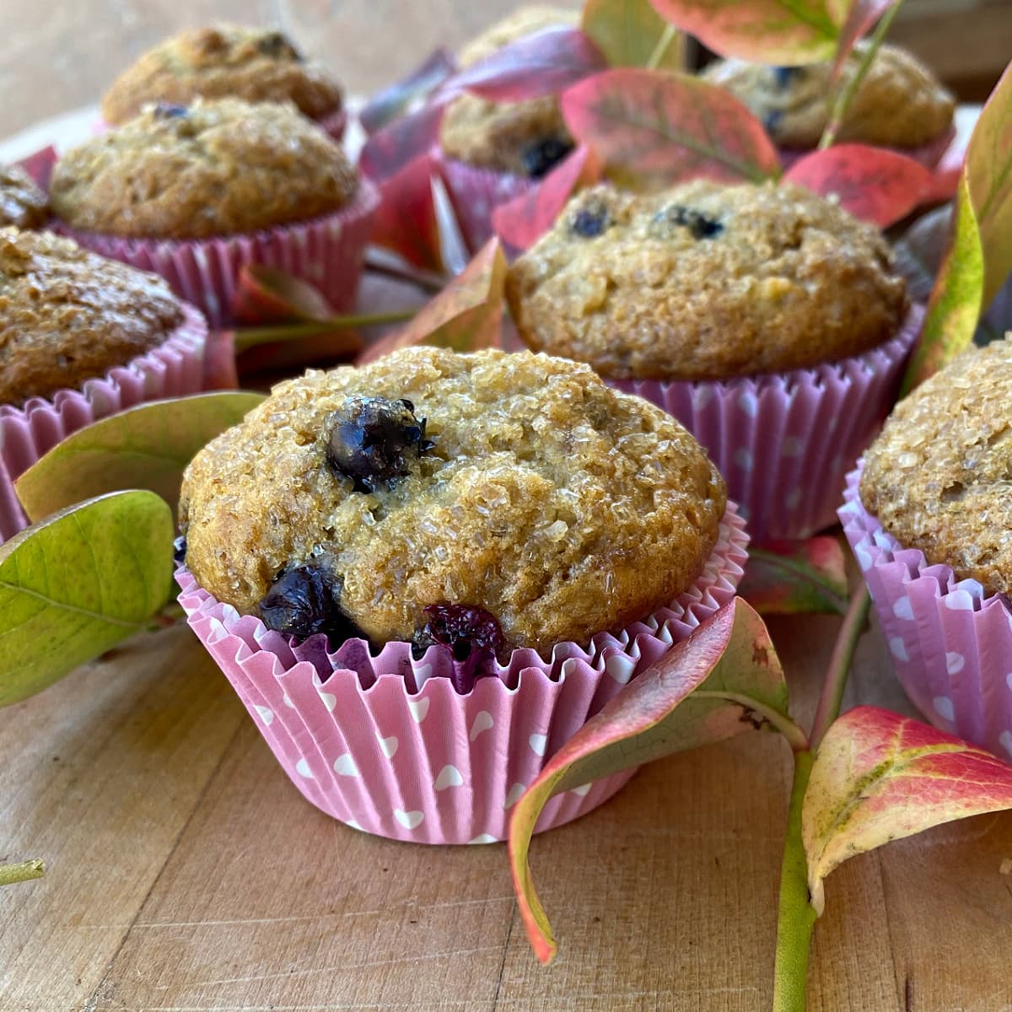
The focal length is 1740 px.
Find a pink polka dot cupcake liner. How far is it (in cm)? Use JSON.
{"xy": [439, 710], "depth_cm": 21.4}
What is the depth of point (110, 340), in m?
0.276
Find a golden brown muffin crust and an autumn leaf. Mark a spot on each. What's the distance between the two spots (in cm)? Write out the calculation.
Golden brown muffin crust: at (464, 505), depth ~ 21.3 cm
Autumn leaf: at (658, 728), depth ~ 21.1 cm
Offset in the image plane ~ 3.6 cm
Depth offset = 21.3 - 21.1 = 0.2 cm
Total distance = sqrt(offset in the image plane**2 + depth offset**2) = sqrt(3.6**2 + 0.2**2) = 3.6 cm
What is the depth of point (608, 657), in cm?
21.3
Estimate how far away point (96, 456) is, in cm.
24.7
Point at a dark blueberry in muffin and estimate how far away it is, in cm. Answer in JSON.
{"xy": [374, 440], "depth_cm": 21.6}
